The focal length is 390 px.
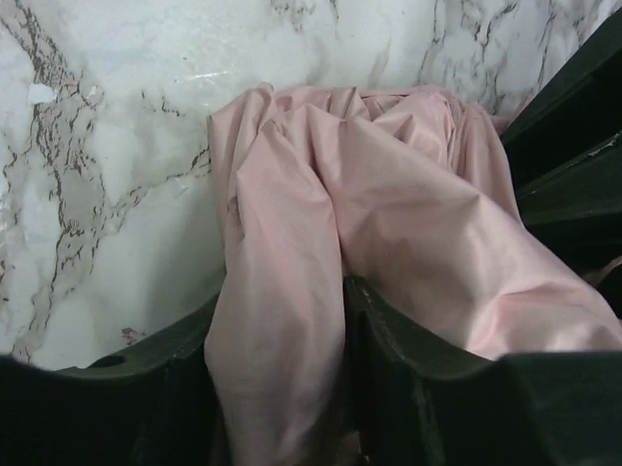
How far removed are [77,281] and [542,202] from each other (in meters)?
0.150

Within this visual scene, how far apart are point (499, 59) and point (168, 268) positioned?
0.571ft

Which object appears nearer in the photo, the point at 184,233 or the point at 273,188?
the point at 273,188

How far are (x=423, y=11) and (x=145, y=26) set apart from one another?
0.109 metres

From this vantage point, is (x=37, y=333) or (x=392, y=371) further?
(x=37, y=333)

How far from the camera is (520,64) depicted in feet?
0.620

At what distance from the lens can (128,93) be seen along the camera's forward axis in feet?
0.405

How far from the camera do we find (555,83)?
13.7 centimetres

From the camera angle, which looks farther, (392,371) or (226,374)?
(226,374)

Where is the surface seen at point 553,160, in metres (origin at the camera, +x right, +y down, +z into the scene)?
(0.091, -0.027, 0.145)

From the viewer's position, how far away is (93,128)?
0.399ft

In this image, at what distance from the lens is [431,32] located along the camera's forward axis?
164mm

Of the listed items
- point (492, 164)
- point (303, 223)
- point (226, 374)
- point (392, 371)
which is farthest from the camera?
point (492, 164)

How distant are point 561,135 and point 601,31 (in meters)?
0.034

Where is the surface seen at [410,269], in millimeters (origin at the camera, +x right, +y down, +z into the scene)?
(30, 11, 118)

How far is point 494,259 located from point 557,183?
0.109 ft

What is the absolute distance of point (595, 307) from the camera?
0.357ft

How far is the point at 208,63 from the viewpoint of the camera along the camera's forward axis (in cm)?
13.1

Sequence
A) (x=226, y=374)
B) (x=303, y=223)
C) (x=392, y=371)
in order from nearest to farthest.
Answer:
(x=392, y=371) < (x=226, y=374) < (x=303, y=223)

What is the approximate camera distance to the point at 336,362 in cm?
10.4

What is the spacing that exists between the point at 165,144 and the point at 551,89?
0.136m

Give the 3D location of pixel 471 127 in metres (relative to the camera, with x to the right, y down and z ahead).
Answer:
(0.059, -0.039, 0.142)

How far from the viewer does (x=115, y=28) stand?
11.8 centimetres
